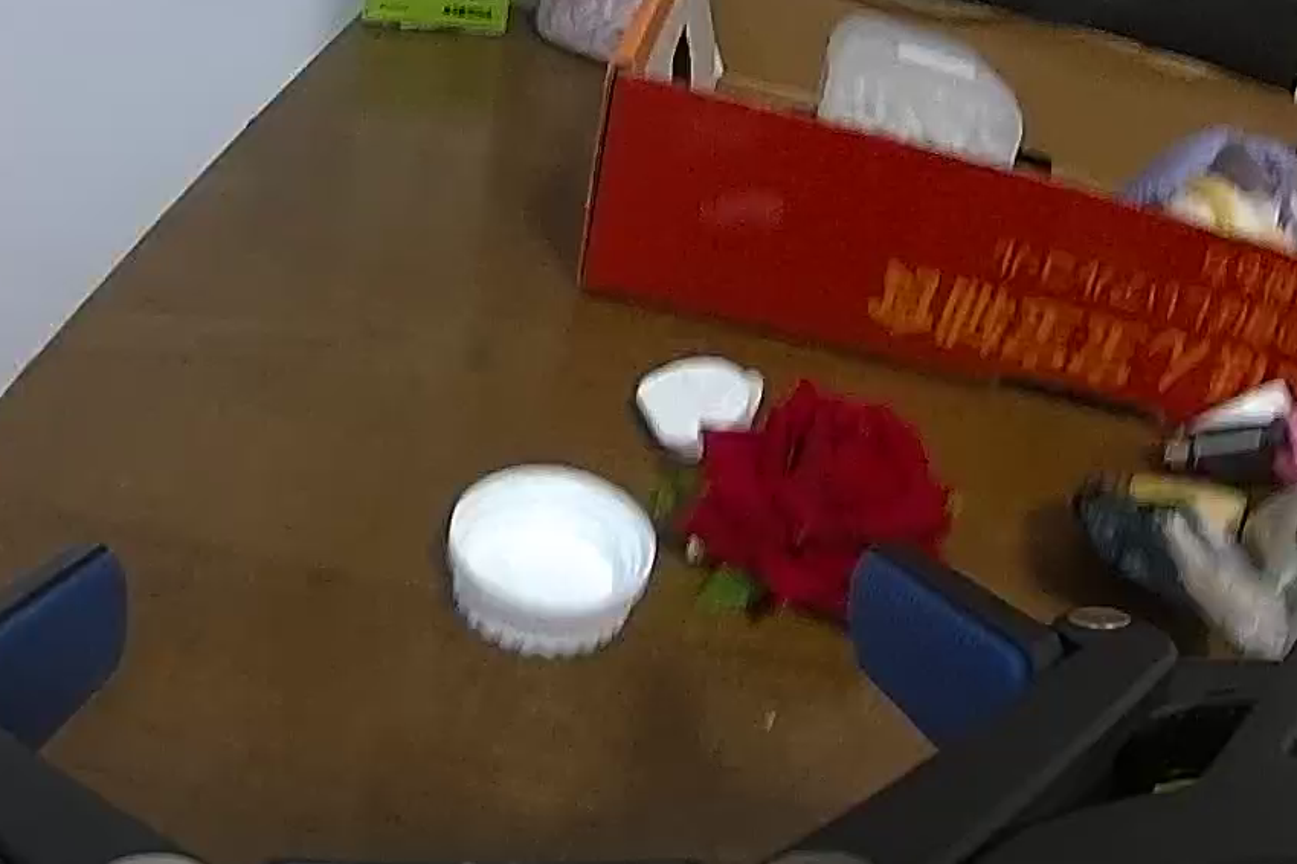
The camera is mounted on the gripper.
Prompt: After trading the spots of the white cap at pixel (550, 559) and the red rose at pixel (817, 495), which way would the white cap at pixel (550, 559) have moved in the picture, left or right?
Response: right

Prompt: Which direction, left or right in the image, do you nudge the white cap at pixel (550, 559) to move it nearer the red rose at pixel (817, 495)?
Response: right

